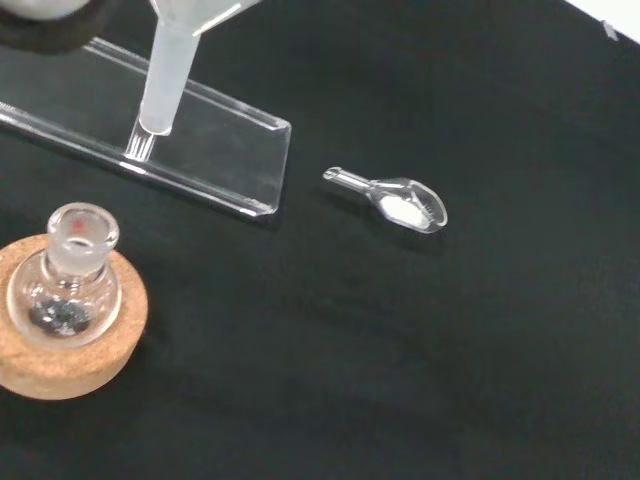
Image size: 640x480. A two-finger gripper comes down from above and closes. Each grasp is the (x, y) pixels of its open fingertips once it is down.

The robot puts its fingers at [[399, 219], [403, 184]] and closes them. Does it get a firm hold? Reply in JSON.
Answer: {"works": true}

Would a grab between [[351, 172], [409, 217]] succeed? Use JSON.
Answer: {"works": false, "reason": "slips"}

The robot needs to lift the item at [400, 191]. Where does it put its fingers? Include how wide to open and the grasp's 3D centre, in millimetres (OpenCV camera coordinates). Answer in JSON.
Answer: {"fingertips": [[392, 177], [393, 222]], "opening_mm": 49, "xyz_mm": [56, -34, 488]}

